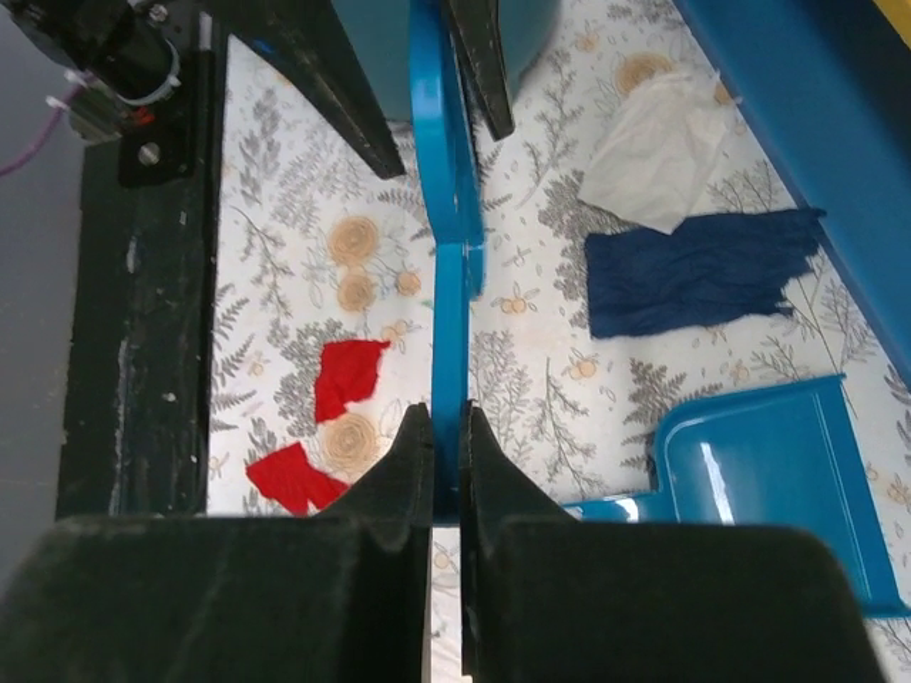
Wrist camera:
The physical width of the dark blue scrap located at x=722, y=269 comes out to 7 cm.
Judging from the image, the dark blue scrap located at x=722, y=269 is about 13 cm long.
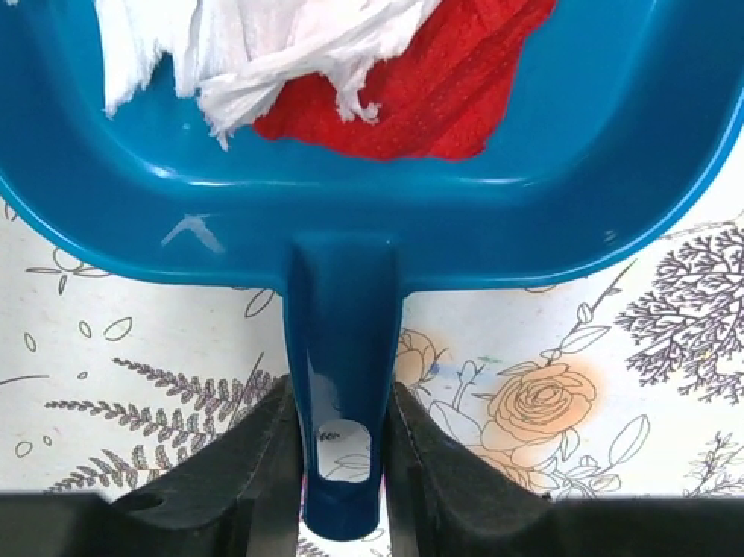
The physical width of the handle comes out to 2 cm.
